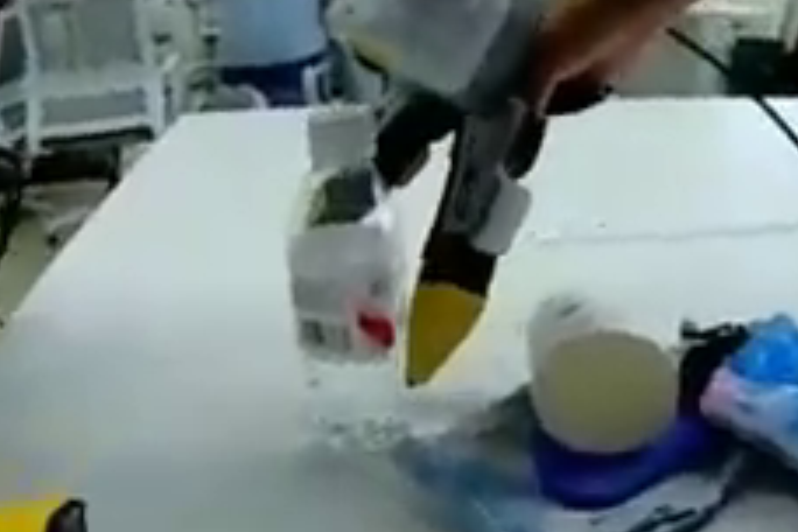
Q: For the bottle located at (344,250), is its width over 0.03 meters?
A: Yep
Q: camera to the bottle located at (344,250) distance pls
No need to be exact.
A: 34 centimeters
